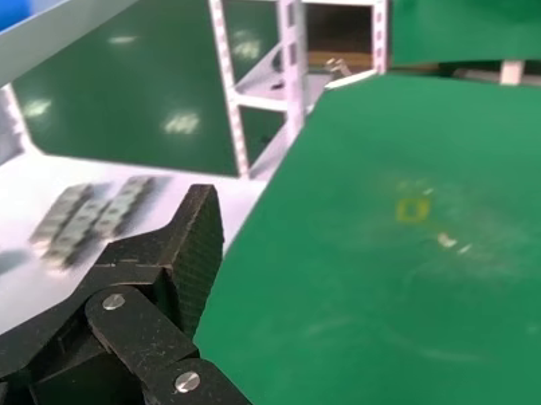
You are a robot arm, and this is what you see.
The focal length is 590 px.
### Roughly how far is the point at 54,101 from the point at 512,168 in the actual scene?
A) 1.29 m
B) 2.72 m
B)

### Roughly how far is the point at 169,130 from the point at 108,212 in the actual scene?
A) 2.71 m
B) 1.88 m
B)

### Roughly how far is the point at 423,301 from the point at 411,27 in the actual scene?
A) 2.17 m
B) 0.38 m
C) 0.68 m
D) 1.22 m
D)

